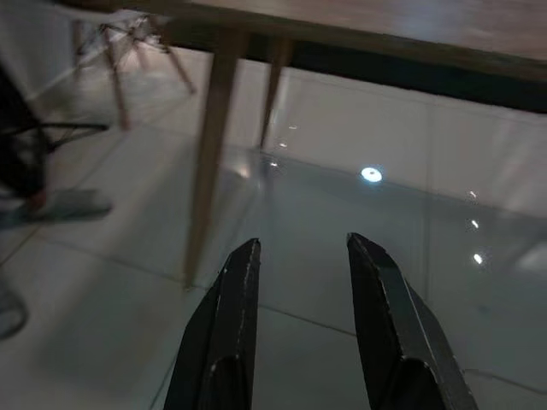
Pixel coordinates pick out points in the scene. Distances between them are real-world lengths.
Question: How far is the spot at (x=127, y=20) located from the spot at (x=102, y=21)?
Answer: Approx. 7.7 centimetres.

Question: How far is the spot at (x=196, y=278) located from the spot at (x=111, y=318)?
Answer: Approx. 21.9 centimetres.

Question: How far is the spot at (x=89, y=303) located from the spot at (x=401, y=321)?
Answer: Approx. 96.4 centimetres.

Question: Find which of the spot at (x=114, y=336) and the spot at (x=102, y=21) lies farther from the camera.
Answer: The spot at (x=102, y=21).

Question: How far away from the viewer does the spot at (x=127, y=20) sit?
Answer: Approx. 102.1 centimetres.

